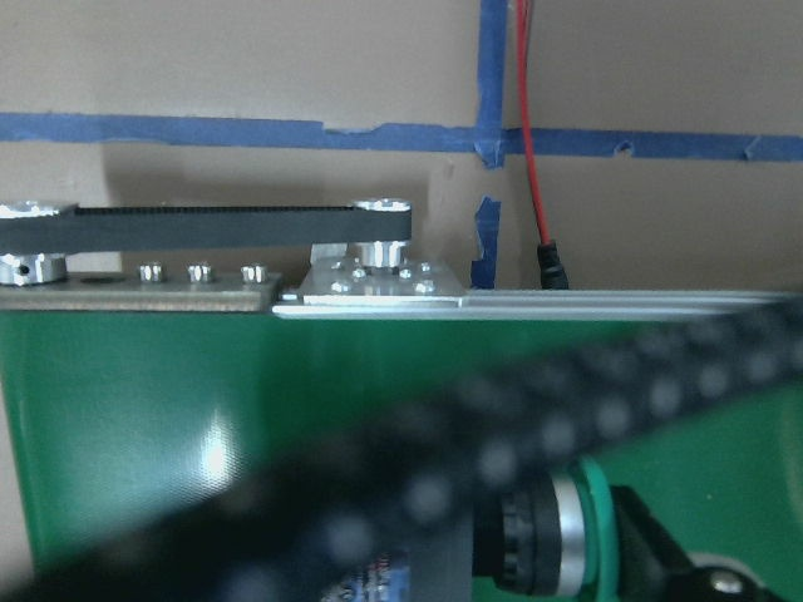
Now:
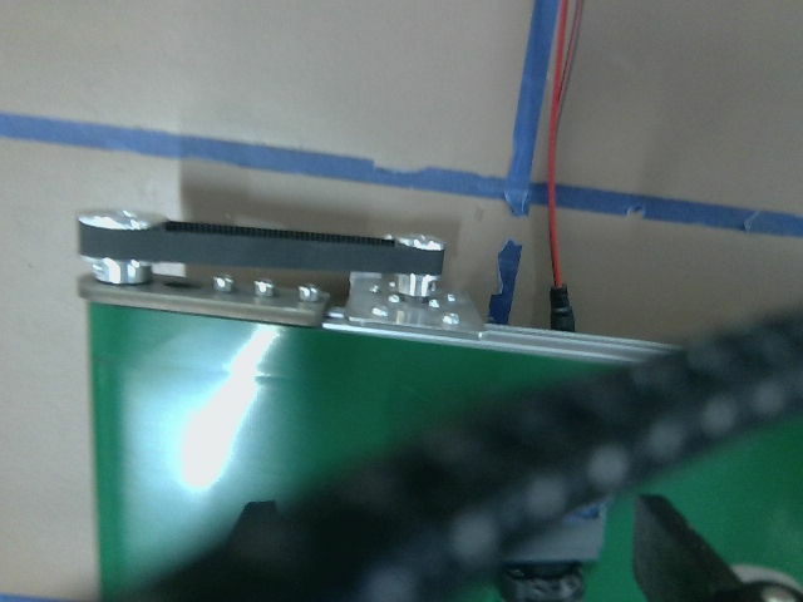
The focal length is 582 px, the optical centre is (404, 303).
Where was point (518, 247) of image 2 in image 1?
[497, 204]
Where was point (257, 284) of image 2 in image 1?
[192, 269]
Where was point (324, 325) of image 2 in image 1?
[274, 308]
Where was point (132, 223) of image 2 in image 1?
[32, 211]
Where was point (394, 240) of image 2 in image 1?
[352, 205]
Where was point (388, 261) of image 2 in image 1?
[346, 229]
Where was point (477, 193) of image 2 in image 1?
[443, 148]
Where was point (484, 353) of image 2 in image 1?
[466, 324]
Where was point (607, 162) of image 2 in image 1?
[586, 97]
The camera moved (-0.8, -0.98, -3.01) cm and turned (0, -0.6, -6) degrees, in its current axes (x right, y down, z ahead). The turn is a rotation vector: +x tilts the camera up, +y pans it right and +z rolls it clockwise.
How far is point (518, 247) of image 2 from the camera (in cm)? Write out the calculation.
Match in image 1: (497, 204)
Lens distortion: small
With the camera's turn undone = (497, 204) rotated by (0, 0.6, 6) degrees = (513, 214)
Parallax in y = 214 - 247 = -33 px
Pixels from centre = 214 - 303 = -89 px
Depth = (focal length · move down - pixels from centre · move ahead) / parallax = (582 · (-0.98) - (-89) · (-3.01)) / (-33) = (-570.36 - 267.89) / (-33) = -838.25 / (-33) = 25.4 cm
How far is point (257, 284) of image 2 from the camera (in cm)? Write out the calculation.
Match in image 1: (192, 269)
Lens distortion: small
With the camera's turn undone = (192, 269) rotated by (0, 0.6, 6) degrees = (204, 248)
Parallax in x = 204 - 257 = -53 px
Pixels from centre = 204 - 404 = -200 px
Depth = (focal length · move right - pixels from centre · move ahead) / parallax = (582 · (-0.8) - (-200) · (-3.01)) / (-53) = (-465.6 - 602) / (-53) = -1067.6 / (-53) = 20.1 cm
